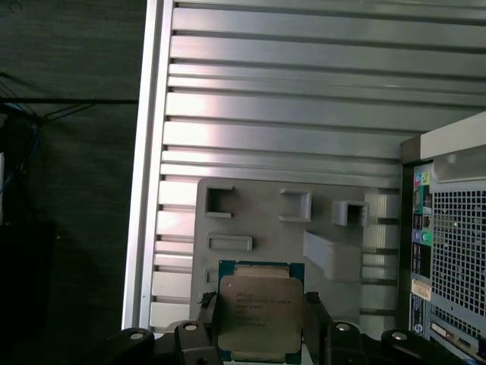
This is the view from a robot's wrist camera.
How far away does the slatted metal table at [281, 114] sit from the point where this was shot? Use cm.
40.4
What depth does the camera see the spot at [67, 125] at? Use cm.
127.4
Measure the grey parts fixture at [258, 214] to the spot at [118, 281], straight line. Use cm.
104.8
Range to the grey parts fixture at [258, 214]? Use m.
0.390
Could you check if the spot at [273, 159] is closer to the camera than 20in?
yes
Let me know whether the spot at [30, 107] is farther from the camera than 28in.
yes
